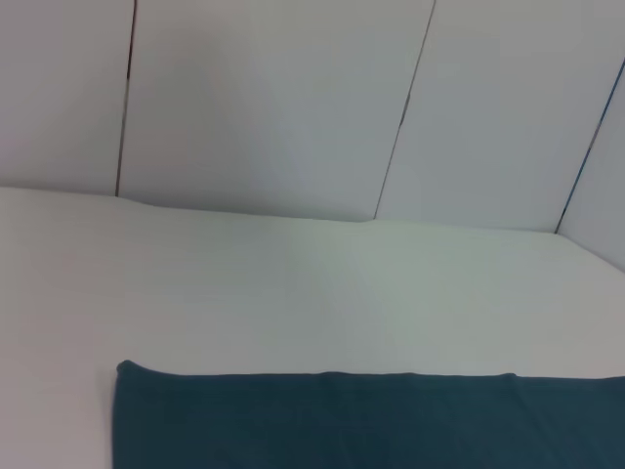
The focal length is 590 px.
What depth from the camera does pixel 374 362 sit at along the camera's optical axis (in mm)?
574

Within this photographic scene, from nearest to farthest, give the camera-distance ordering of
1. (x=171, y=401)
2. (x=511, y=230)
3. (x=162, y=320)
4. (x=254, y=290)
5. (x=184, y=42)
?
1. (x=171, y=401)
2. (x=162, y=320)
3. (x=254, y=290)
4. (x=184, y=42)
5. (x=511, y=230)

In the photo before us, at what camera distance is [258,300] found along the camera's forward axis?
2.096 feet

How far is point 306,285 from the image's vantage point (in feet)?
2.280

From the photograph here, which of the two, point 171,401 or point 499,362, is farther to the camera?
point 499,362

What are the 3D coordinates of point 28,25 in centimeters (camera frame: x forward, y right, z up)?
(69.7, -32.2, 24.7)

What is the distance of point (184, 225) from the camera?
0.783 metres

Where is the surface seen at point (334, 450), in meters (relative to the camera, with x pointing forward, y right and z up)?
(0.447, 0.021, -0.159)

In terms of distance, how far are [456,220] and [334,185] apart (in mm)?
244

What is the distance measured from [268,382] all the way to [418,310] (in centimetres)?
25.7

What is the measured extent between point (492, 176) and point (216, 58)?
1.651 feet

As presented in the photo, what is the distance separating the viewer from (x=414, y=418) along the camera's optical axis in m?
0.503

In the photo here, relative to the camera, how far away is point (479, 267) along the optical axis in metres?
0.869

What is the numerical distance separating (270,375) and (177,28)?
1.522 feet

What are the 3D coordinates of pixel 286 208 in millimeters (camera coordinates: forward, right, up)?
(902, -30, 45)

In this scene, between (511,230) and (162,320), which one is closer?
(162,320)

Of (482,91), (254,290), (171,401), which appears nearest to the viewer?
(171,401)

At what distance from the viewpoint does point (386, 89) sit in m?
0.871

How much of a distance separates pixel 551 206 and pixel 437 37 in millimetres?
404

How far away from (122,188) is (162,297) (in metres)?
0.268

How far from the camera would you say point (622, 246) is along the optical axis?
99.6cm

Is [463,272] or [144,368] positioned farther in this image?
[463,272]

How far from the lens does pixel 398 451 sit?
461mm
